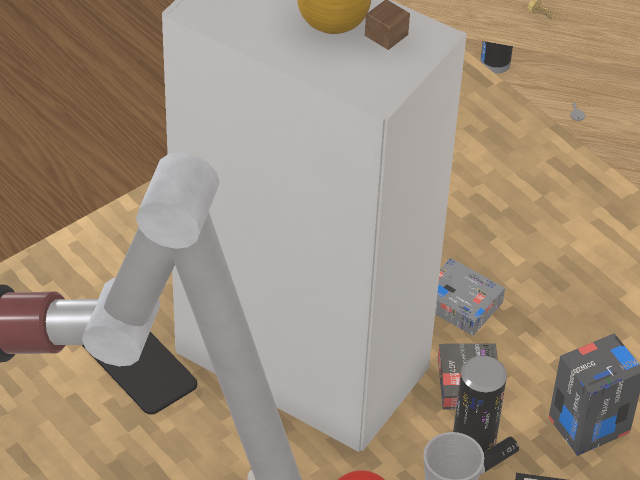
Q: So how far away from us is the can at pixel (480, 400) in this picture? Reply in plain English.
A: From where the picture was taken, the can at pixel (480, 400) is about 2.29 m away.
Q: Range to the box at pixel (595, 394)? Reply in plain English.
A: The box at pixel (595, 394) is at a depth of 2.30 m.
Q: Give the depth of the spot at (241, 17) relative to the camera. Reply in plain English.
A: The spot at (241, 17) appears at a camera distance of 2.06 m.
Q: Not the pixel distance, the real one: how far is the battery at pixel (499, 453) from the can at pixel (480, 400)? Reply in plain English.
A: From the battery at pixel (499, 453) to the can at pixel (480, 400) it is 0.10 m.
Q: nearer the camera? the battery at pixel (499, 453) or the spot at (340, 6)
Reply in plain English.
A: Comparing the battery at pixel (499, 453) and the spot at (340, 6), the smaller distance from the camera belongs to the spot at (340, 6).
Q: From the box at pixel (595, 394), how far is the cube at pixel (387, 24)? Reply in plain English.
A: In the real scene, the box at pixel (595, 394) and the cube at pixel (387, 24) are separated by 0.55 m, point to point.
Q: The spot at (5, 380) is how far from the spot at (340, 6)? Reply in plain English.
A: Between the spot at (340, 6) and the spot at (5, 380), the distance is 0.72 m.
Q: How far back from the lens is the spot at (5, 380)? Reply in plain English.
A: Along the camera's viewing axis, the spot at (5, 380) is 2.43 m out.
